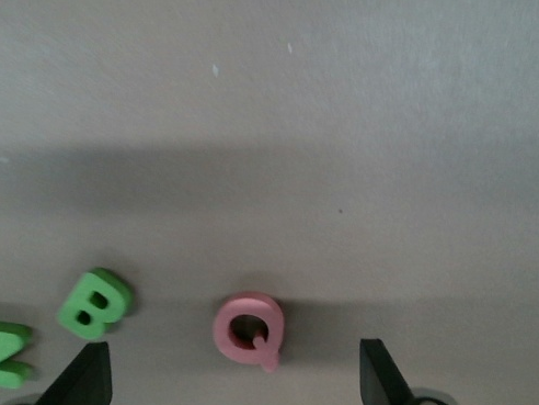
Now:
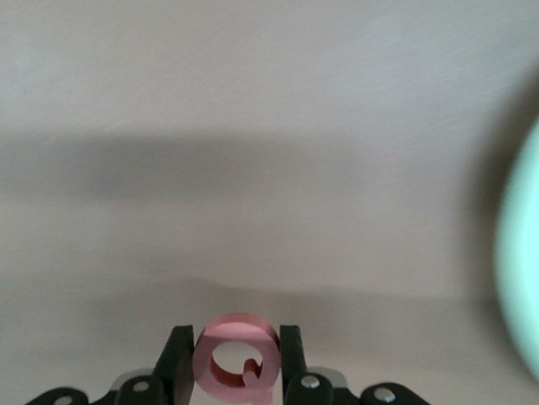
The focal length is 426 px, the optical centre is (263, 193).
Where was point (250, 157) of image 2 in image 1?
[438, 80]
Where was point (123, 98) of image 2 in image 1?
[298, 22]
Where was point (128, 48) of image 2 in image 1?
out of view
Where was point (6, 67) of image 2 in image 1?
out of view
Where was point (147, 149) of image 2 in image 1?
[324, 78]
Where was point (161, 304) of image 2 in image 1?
[337, 250]
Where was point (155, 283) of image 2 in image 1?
[330, 227]
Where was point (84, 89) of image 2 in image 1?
[255, 15]
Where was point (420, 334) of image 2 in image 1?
out of view
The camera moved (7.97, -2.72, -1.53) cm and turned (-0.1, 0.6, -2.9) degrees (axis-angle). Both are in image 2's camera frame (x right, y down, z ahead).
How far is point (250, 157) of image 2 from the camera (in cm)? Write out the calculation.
Same point in image 1: (438, 80)
Lens distortion: small
Corrected for the turn = (438, 80) rotated by (0.1, -0.6, 2.9) degrees = (438, 89)
Shift in x = 438 - 250 = 188 px
Pixels from centre = 438 - 263 = 175 px
Depth = (focal length × move right - pixels from centre × move ahead) / shift = (426 × 7.97 - 175 × (-1.53)) / 188 = (3395.22 - (-267.75)) / 188 = 3662.97 / 188 = 19.5 cm
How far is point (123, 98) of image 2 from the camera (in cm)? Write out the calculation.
Same point in image 1: (298, 22)
Lens distortion: small
Corrected for the turn = (298, 22) rotated by (0.1, -0.6, 2.9) degrees = (302, 23)
Shift in x = 302 - 123 = 179 px
Pixels from centre = 302 - 263 = 39 px
Depth = (focal length × move right - pixels from centre × move ahead) / shift = (426 × 7.97 - 39 × (-1.53)) / 179 = (3395.22 - (-59.67)) / 179 = 3454.89 / 179 = 19.3 cm
